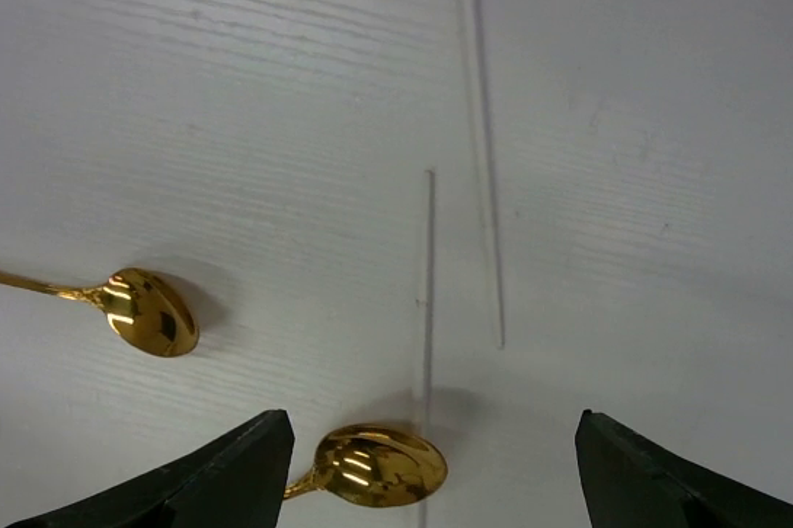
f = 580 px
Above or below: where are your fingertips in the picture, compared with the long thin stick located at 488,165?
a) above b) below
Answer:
b
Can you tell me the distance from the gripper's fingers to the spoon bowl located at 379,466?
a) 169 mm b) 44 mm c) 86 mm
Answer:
c
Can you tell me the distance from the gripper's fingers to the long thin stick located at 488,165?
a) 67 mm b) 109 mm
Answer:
b
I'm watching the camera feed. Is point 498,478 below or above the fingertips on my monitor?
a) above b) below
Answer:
b
